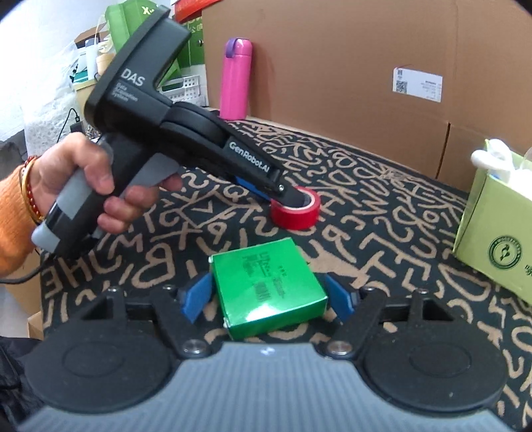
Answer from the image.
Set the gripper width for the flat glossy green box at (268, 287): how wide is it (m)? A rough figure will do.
0.05 m
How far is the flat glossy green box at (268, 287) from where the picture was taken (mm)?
130 mm
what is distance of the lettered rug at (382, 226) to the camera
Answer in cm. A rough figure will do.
22 cm
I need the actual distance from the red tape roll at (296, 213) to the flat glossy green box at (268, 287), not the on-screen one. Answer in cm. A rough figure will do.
9 cm
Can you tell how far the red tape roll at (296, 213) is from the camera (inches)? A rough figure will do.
8 in
